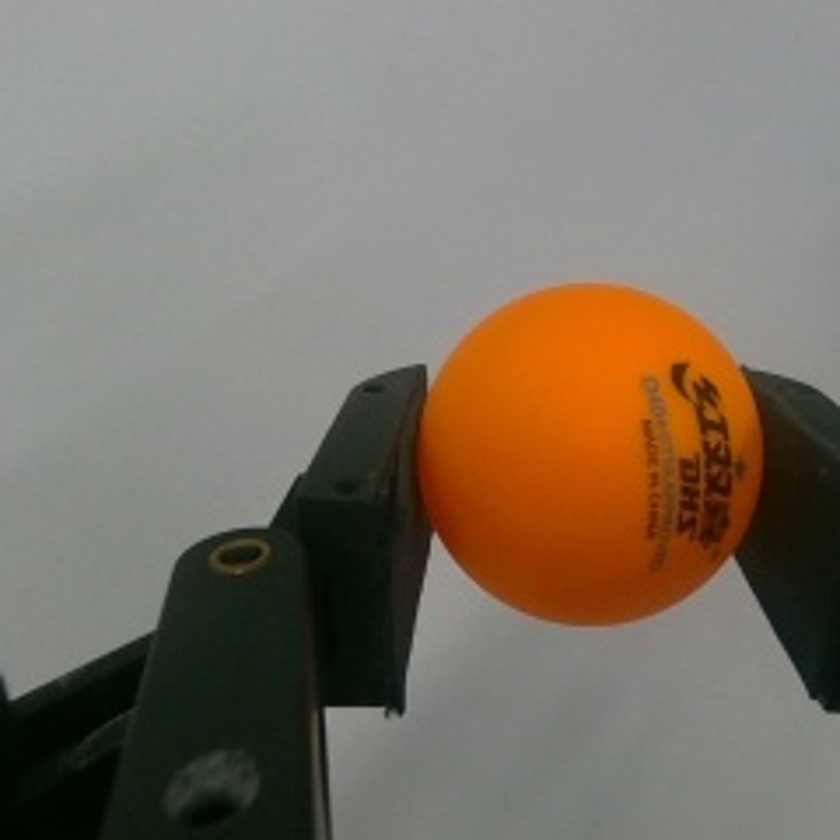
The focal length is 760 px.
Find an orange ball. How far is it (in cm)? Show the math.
Pixel: (589, 435)
Opposite edges: (469, 335), (709, 575)
Size in the image = √((709 − 469)² + (575 − 335)²) = 339 px
True size ≈ 4.0 cm
Distance from the camera = focal length × true size ÷ size in the image = 760 × 4.0 ÷ 339 = 9.0 cm
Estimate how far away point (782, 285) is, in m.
0.258
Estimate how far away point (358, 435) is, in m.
0.088
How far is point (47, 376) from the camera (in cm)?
19.1
